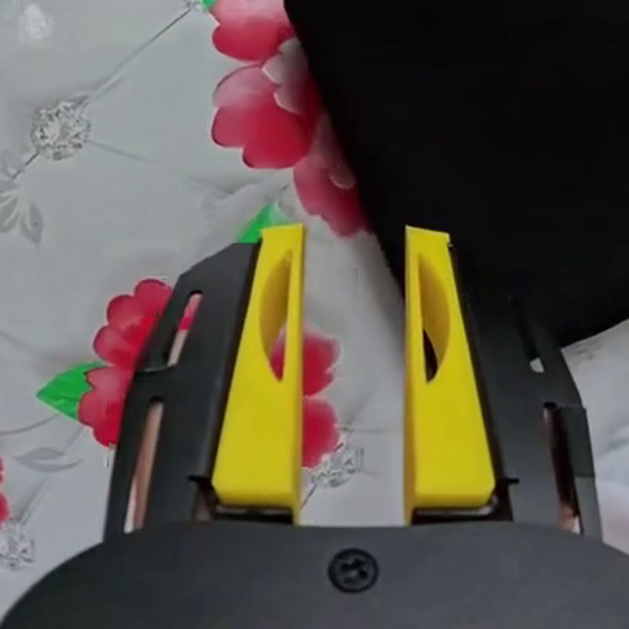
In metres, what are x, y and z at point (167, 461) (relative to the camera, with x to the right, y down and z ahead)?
(-0.025, 0.026, 0.072)

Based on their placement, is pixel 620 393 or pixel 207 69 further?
pixel 620 393

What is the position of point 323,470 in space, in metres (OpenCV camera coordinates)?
(0.003, 0.087, 0.239)

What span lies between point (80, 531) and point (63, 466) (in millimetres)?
38

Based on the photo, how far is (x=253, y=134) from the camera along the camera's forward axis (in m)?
0.223

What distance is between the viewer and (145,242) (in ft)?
0.709

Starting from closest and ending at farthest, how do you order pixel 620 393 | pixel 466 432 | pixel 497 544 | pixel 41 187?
pixel 497 544 → pixel 466 432 → pixel 41 187 → pixel 620 393

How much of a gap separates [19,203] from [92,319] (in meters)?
0.074

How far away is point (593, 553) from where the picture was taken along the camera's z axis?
50mm

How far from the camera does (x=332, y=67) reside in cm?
21.4

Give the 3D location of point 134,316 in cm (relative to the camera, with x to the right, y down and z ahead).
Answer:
(-9.2, 0.3, 21.8)

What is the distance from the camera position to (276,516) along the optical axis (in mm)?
70

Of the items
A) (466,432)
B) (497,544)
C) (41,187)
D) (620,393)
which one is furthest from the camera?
(620,393)

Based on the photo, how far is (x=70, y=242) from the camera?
208 mm

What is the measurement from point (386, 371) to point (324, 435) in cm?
4.9

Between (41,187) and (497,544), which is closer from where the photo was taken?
(497,544)

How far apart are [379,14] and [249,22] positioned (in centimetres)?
7.8

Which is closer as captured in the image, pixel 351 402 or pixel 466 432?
pixel 466 432

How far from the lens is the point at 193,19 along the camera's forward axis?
0.213 metres

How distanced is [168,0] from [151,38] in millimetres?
29

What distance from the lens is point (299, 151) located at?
0.752 ft

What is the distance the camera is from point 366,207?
0.237 meters
